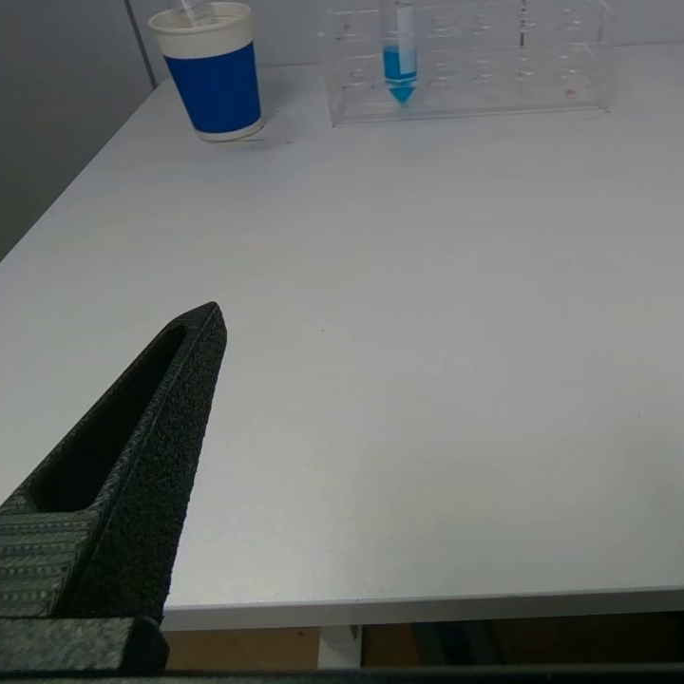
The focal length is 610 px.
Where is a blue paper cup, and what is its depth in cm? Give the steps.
Location: (209, 50)
Edge pixels: (174, 80), (254, 65)
Span in pixels = sqrt((254 - 174)**2 + (80 - 65)**2) = 81 px
Physical span ~ 6.5 cm
Depth = focal length * physical span / span in pixels = 610 * 6.5 / 81 = 49.0 cm
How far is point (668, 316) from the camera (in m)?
0.317
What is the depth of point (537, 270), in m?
0.355
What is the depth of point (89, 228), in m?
0.423
